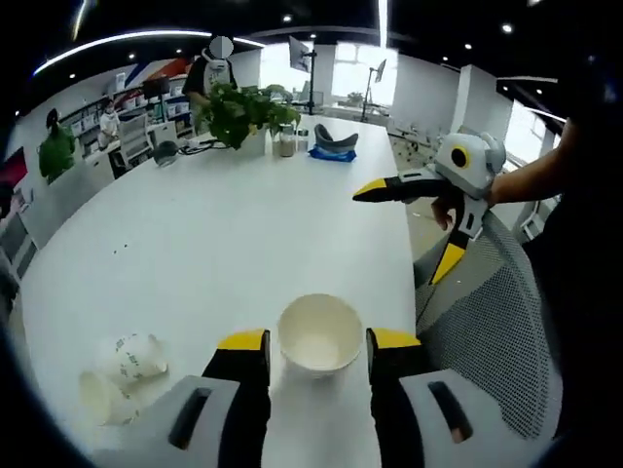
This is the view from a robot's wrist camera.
Distance, the potted plant at 238,112 to point 238,187, in centimeters? Number only.
Answer:
26.1
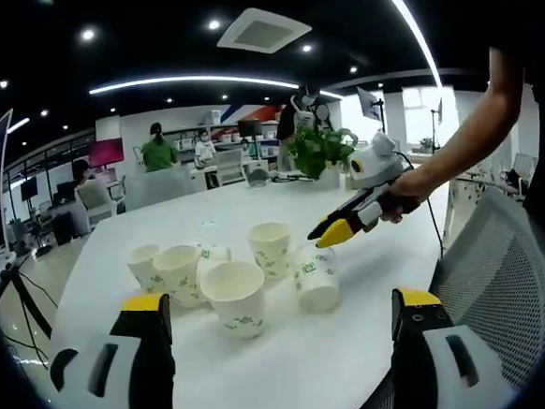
Distance, point 235,56 to the potted green plant at 322,152, in centimeters? Number only.
Answer:
353.2
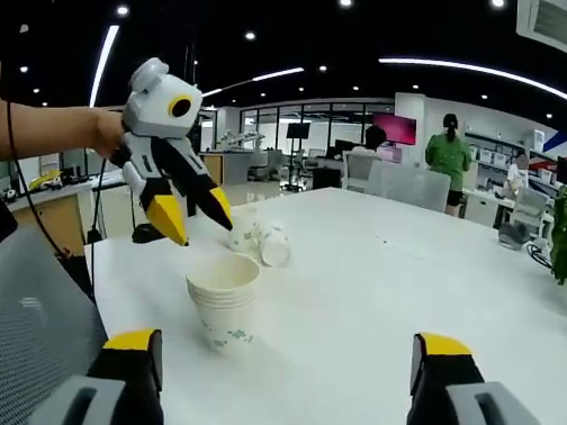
Distance, point 345,136 to point 295,415, in centimeters? Number only.
Answer:
545.5
